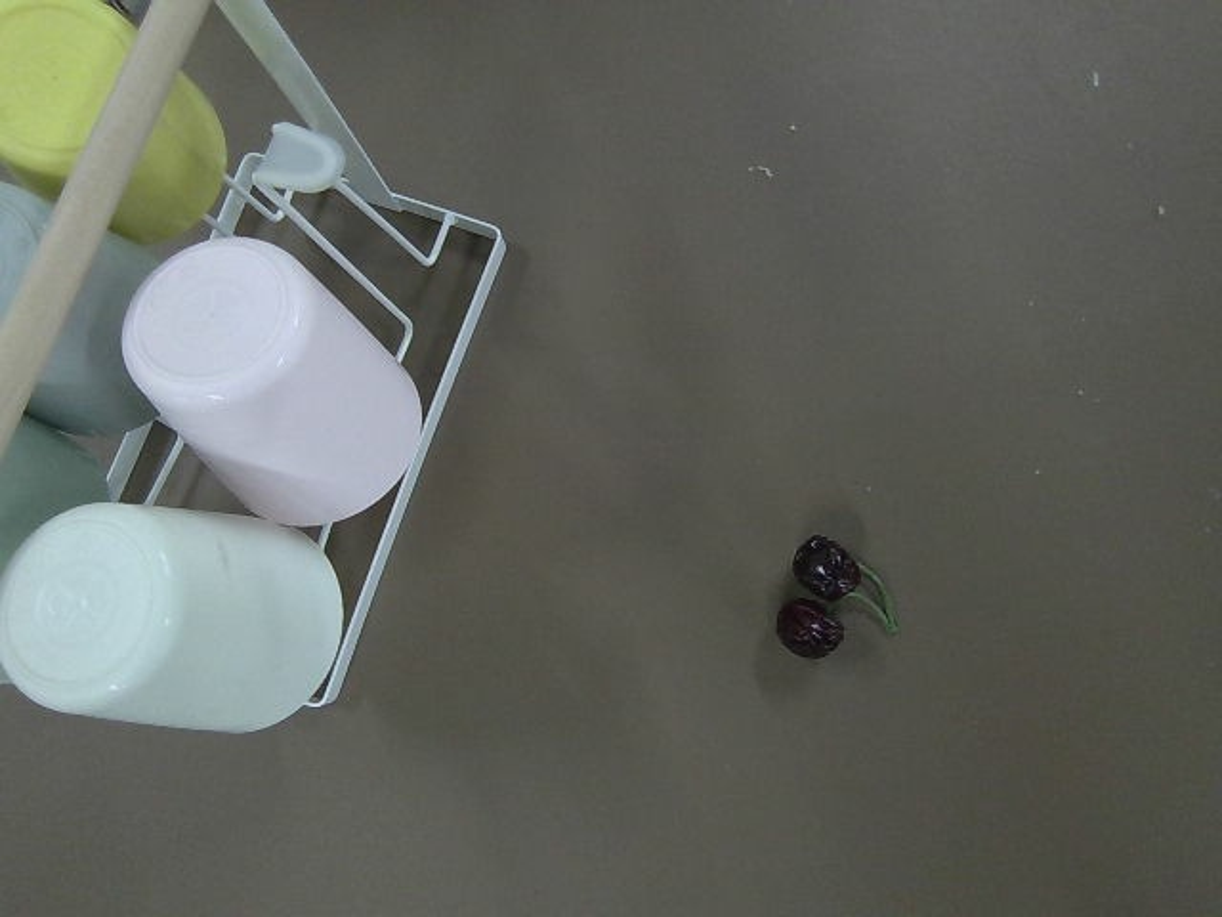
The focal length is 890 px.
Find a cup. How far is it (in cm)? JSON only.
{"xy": [252, 362], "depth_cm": 24.5}
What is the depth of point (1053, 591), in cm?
38.1
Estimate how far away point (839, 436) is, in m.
0.397
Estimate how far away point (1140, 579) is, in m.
0.381
